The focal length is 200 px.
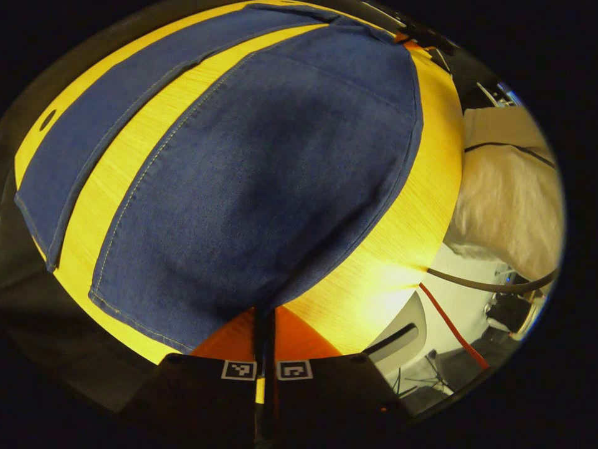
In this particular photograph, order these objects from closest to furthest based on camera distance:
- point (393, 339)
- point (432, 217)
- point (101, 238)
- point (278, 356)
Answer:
point (278, 356) → point (101, 238) → point (432, 217) → point (393, 339)

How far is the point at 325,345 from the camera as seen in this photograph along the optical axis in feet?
0.267

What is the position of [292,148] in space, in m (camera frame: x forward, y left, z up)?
(0.122, 0.003, 0.056)

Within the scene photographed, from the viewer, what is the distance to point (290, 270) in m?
0.122

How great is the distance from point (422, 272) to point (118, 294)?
25.4cm

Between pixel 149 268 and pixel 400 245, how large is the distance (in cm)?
18.5

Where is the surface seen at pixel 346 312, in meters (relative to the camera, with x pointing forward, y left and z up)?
(0.134, -0.038, -0.073)

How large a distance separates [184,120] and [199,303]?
0.151m

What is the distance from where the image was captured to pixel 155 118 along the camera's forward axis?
0.351 ft

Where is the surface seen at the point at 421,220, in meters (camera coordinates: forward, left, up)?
(0.145, -0.104, 0.004)

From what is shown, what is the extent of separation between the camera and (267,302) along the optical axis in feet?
0.392

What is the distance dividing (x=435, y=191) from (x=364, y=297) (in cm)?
12.3

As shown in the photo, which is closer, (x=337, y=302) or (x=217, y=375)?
(x=217, y=375)

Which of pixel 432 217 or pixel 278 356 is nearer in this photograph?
pixel 278 356

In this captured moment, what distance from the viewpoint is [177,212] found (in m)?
0.110

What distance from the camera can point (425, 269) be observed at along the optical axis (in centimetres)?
14.7

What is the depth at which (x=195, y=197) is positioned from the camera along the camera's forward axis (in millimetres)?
112

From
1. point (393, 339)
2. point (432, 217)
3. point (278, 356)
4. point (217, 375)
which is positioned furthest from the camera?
point (393, 339)

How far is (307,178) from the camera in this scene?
0.404 feet

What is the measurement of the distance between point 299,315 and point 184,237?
0.324 ft

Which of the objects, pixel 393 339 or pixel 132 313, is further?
pixel 393 339

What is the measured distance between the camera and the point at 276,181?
12.0 cm

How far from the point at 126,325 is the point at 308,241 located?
6.81 inches
